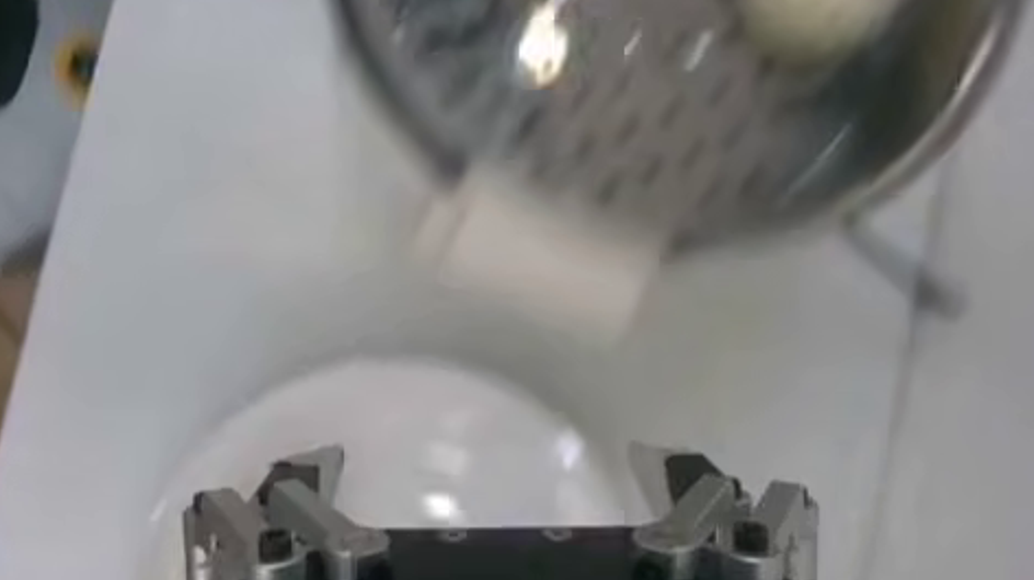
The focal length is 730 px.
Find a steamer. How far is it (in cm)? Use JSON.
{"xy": [669, 101], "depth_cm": 33.8}
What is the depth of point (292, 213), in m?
0.453
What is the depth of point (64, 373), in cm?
42.9
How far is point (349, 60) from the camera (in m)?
0.461
